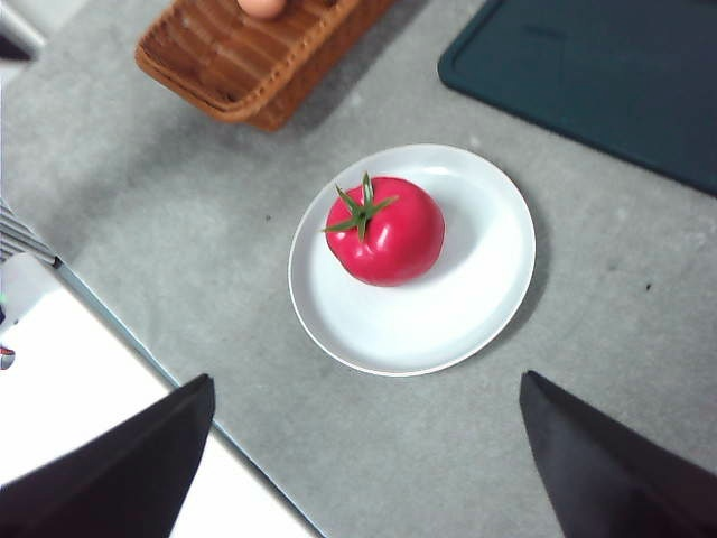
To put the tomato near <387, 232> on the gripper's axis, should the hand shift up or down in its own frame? down
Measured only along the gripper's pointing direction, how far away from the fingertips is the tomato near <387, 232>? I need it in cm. 21.4 centimeters
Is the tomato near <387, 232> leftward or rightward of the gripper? right
